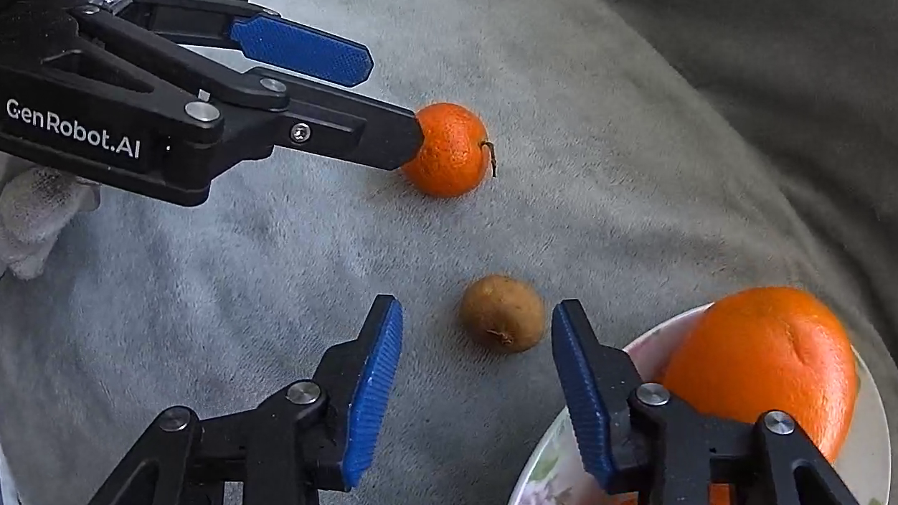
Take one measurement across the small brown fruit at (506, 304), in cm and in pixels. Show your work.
True span ≈ 2.5 cm
Endpoints: (491, 351), (515, 279)
Span in pixels = √((515 − 491)² + (351 − 279)²) = 76 px
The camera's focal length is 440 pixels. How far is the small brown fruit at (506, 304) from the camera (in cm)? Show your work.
Depth = focal length × true span ÷ span in pixels = 440 × 2.5 ÷ 76 = 14.5 cm
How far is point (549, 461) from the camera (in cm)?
11.1
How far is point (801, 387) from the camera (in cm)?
7.8
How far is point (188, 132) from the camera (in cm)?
7.0
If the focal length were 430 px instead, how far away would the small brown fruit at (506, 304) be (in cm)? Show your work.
Depth = focal length × true span ÷ span in pixels = 430 × 2.5 ÷ 76 = 14.1 cm
